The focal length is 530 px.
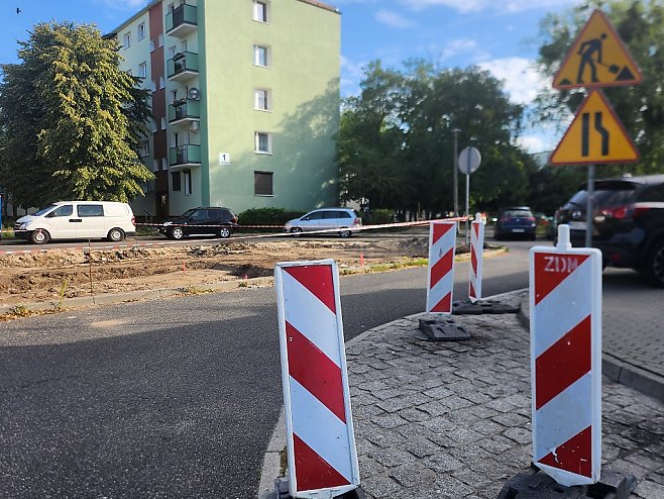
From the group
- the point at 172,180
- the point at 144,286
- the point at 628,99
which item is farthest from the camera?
the point at 172,180

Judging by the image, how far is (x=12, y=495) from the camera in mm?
2851

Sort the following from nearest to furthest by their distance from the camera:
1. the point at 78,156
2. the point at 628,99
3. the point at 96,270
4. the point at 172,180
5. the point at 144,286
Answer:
the point at 144,286 < the point at 96,270 < the point at 628,99 < the point at 78,156 < the point at 172,180

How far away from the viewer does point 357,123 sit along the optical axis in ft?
135

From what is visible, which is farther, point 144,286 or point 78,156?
point 78,156

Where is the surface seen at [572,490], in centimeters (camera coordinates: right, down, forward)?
(119, 119, 253)

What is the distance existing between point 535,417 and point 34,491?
2719mm

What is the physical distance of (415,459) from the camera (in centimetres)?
313

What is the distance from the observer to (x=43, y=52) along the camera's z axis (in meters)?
32.0

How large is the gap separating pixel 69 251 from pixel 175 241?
5.04 metres

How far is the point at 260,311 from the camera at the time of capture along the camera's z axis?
768 cm

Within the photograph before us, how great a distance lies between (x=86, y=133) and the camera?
31040 millimetres

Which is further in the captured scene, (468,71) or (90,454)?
(468,71)

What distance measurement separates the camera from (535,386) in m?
2.69

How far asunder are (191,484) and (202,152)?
32.6m

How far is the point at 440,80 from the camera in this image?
121ft

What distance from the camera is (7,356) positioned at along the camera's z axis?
5.57 metres

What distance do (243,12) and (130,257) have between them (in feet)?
74.3

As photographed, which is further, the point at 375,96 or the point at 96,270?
the point at 375,96

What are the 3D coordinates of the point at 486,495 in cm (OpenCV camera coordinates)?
(82, 130, 272)

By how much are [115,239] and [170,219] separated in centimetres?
733

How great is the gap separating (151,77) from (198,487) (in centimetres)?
4129

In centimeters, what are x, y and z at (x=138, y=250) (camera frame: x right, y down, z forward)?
(-657, 2, 1815)
